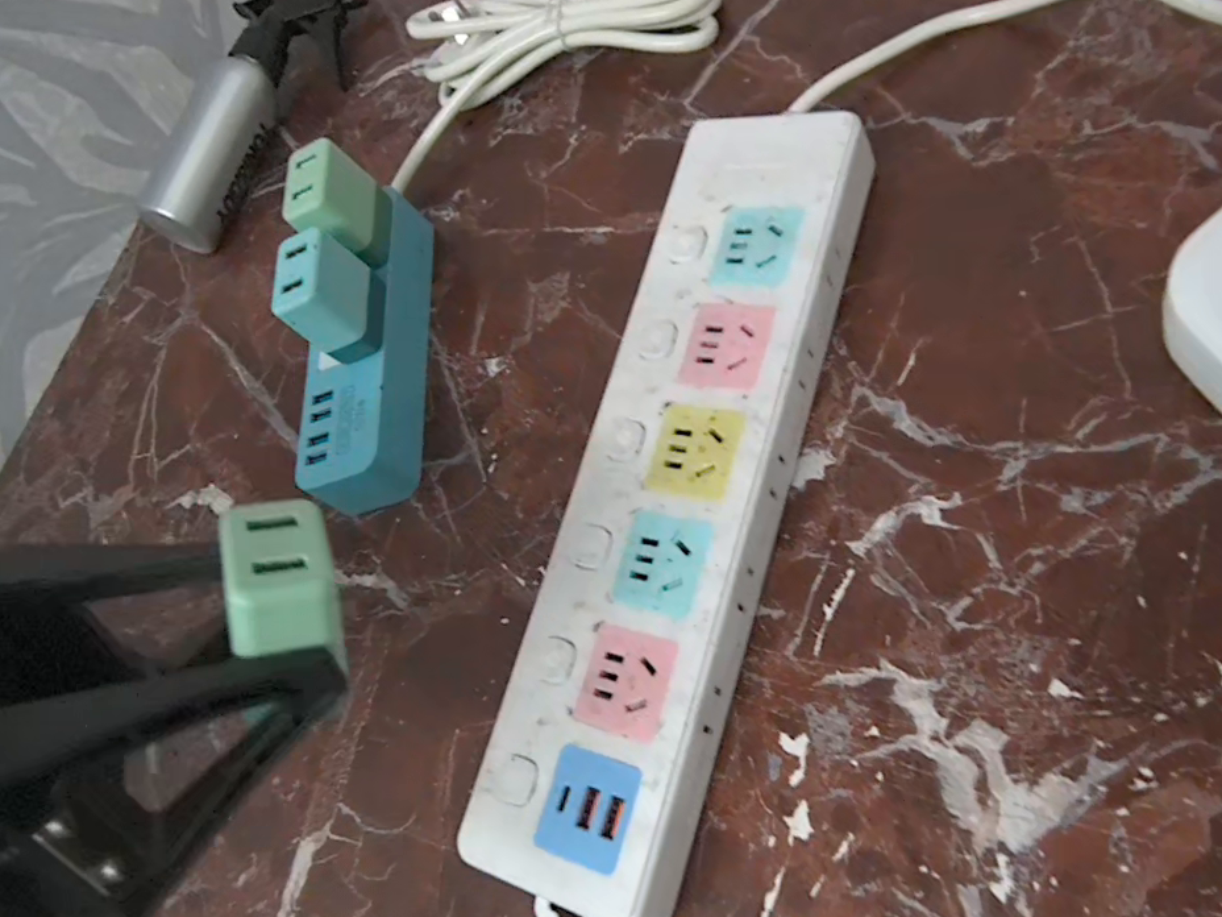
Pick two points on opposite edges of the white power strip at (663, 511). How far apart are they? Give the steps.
Real size: about 8.1 cm
Edges: (574, 487), (772, 542)
Size in the image = sqrt((772 - 574)^2 + (542 - 487)^2) = 205 px
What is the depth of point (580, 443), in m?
0.401
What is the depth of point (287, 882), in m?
0.388
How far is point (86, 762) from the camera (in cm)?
20.3
